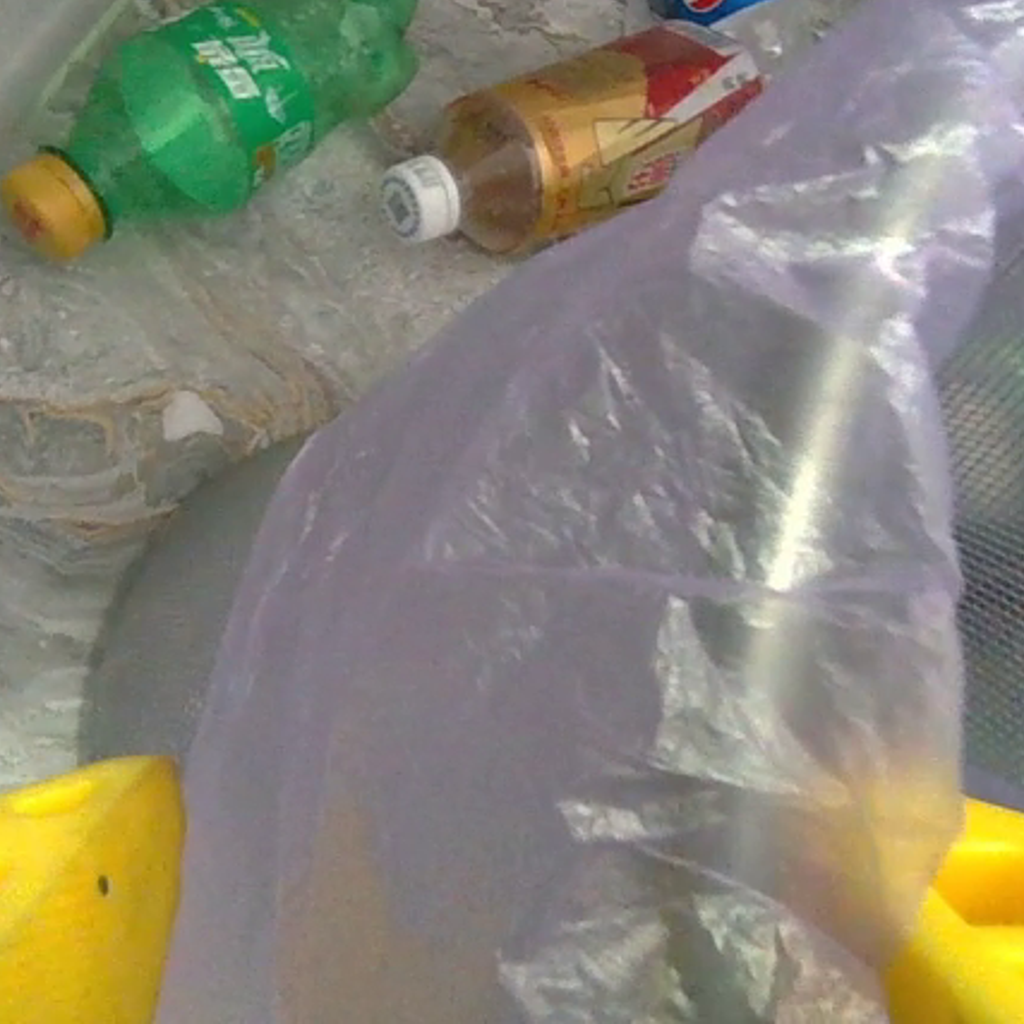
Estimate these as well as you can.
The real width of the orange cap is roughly 24 millimeters.
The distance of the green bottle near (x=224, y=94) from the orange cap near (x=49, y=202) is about 62 millimeters.
